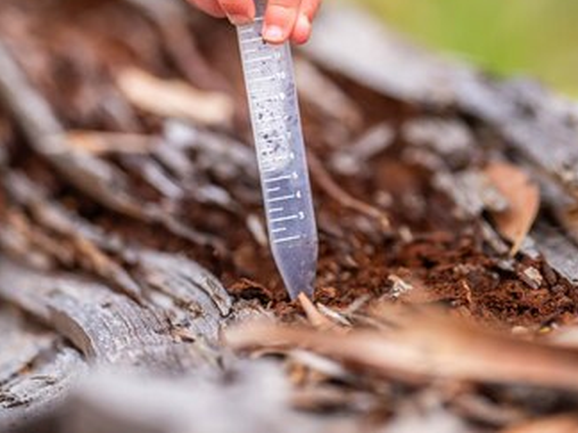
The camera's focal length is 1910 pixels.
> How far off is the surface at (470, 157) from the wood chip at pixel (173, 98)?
around 14.5 centimeters
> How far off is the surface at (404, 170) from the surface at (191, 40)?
around 17.4 centimeters
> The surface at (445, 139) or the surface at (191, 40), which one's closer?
the surface at (445, 139)
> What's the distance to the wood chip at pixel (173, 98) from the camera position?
around 75.8 centimeters
